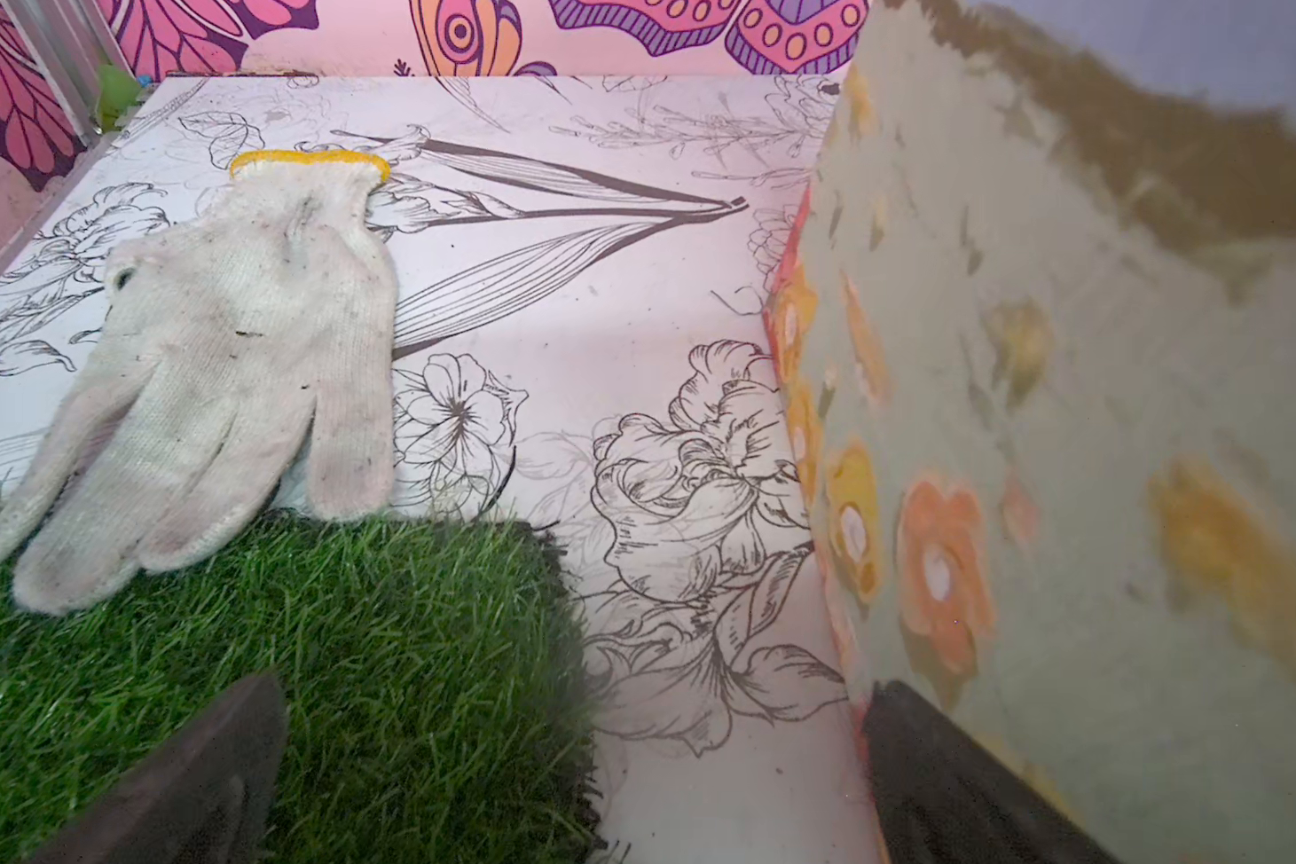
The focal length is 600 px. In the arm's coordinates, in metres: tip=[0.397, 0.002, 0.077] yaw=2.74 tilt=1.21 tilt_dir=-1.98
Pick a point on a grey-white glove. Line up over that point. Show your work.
Grey-white glove: at (231, 370)
Where the gripper would land: (563, 797)
Gap right in the picture ≈ -0.118 m
Gap up in the picture ≈ 0.122 m
Picture right, in the arm's axes = (cos(yaw), sin(yaw)) = (cos(2.74), sin(2.74)) = (-0.920, 0.391)
Picture up, in the arm's axes = (-sin(yaw), cos(yaw)) = (-0.391, -0.920)
Move = gap right * picture right + gap up * picture up = -0.118 * (-0.920, 0.391) + 0.122 * (-0.391, -0.920) = (0.061, -0.158) m
New position = tip + move = (0.397, 0.002) + (0.061, -0.158) = (0.458, -0.156) m
Length of the move = sqrt(0.061^2 + (-0.158)^2) = 0.169 m
Lined up already (within 0.02 m)? 0.169 >= 0.02, so no
